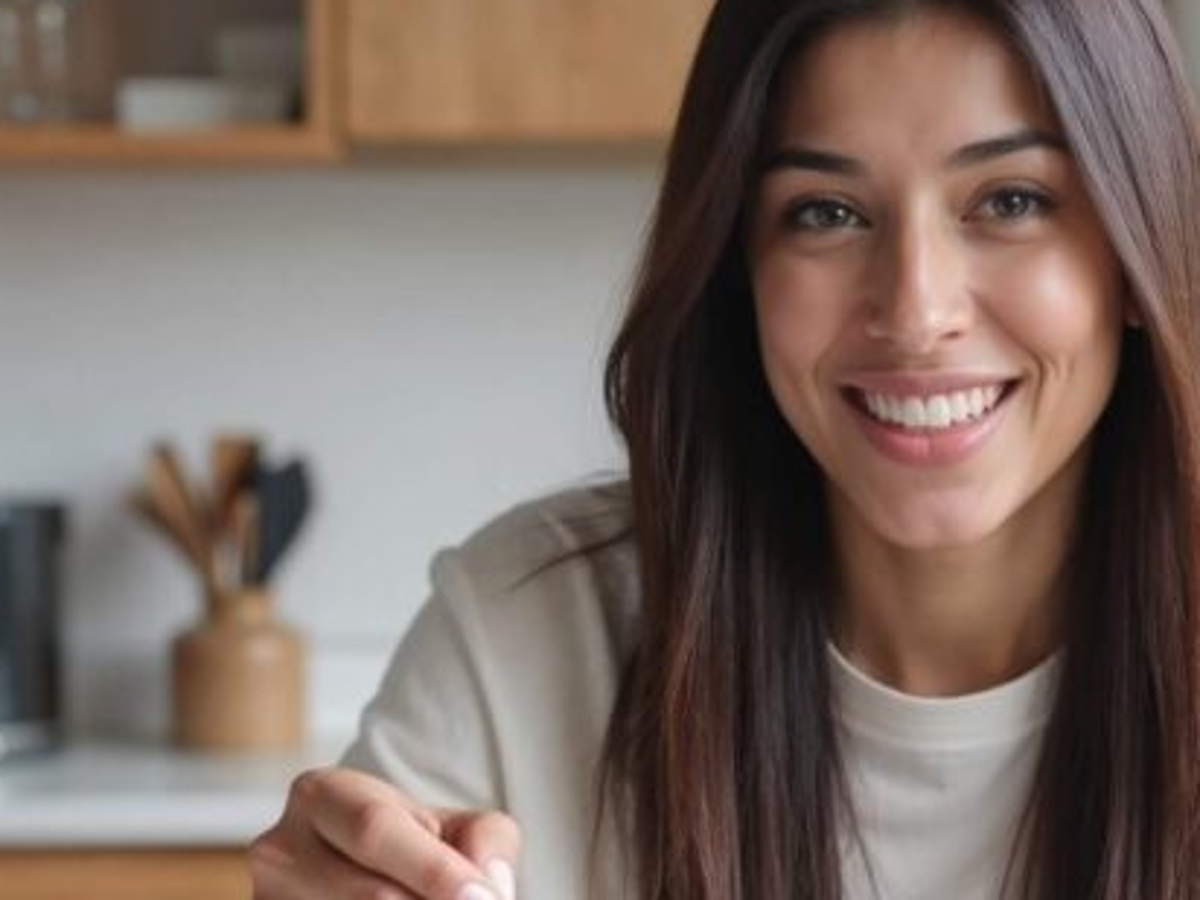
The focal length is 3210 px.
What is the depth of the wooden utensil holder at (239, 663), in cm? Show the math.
Endpoints: (239, 589), (239, 757)
Actual size ~ 17.5 cm
Size in the image = 757 - 589 = 168 px
Depth = focal length * actual size / size in the image = 3210 * 17.5 / 168 = 334.4 cm
